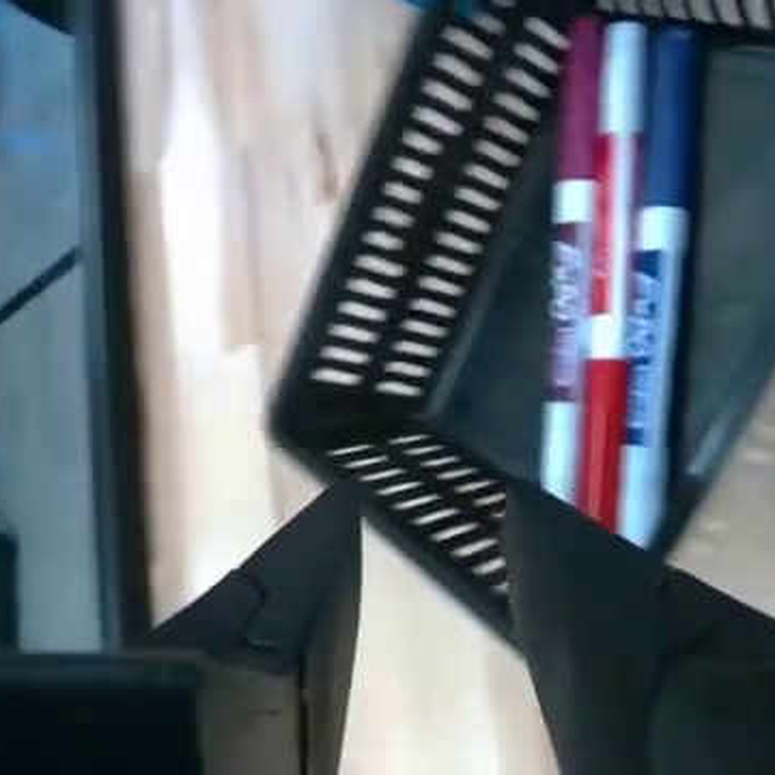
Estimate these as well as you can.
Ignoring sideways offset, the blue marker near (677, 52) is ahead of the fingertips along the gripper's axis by 9.7 centimetres.
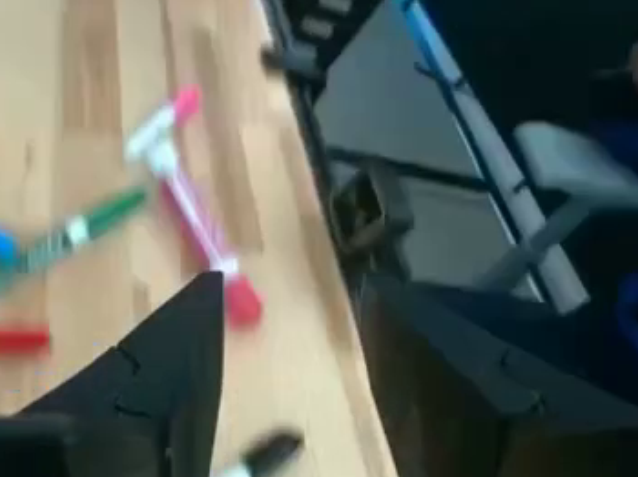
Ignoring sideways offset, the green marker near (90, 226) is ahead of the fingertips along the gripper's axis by 19.2 centimetres.
